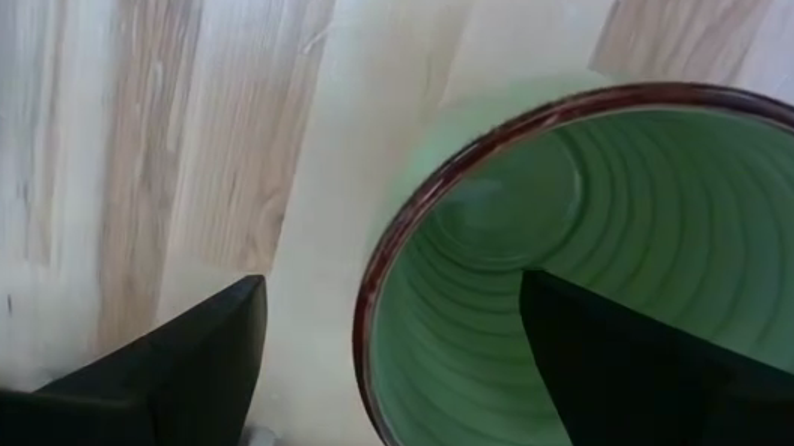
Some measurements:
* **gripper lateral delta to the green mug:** Right by 64 mm
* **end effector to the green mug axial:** 63 mm
